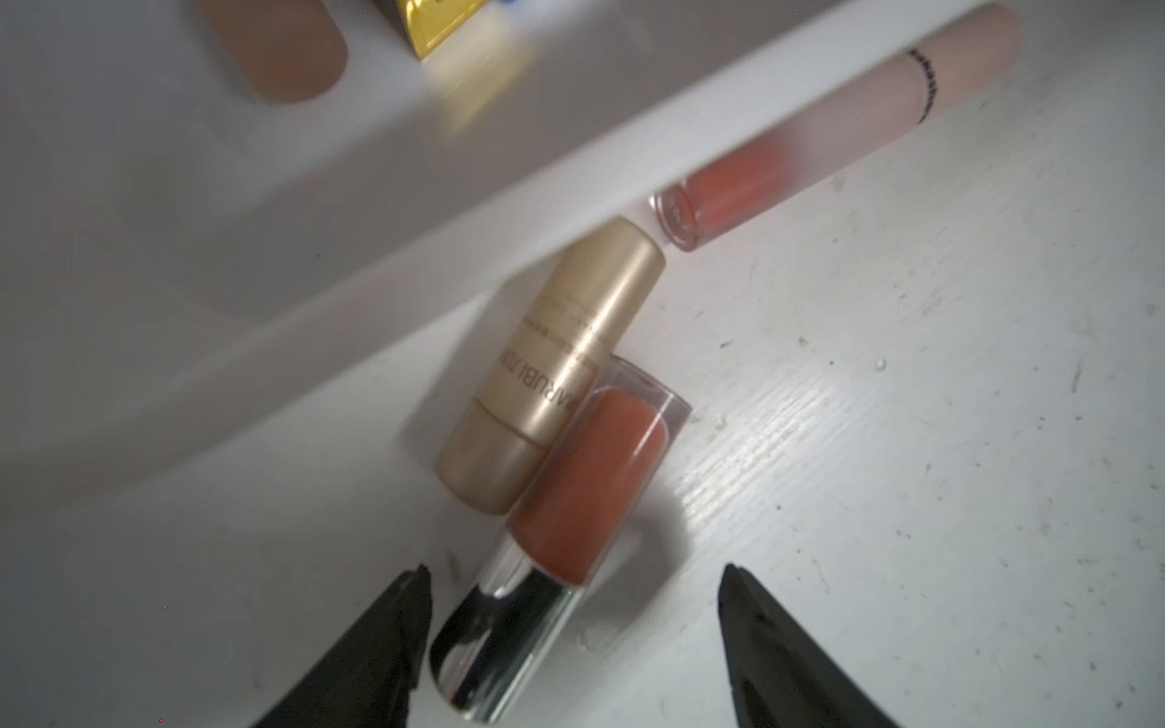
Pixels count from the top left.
Could you work out the distance between the tan tube located at column 604, row 276 and the lipstick located at column 491, row 645? Report lengths in cm. Answer in JSON.

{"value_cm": 7.7}

What is the distance between the camera and the lipstick located at column 491, row 645? Report lengths in cm. Answer in JSON.

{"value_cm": 8.6}

width of the tan tube located at column 604, row 276? Report lengths in cm. Answer in JSON.

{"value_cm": 2.0}

Longest side of the tan tube located at column 604, row 276 — how long? Report lengths in cm. Answer in JSON.

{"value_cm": 6.5}

Checking: how far is the tan tube located at column 604, row 276 from my camera right now? Report lengths in cm. Answer in JSON.

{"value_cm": 8.8}

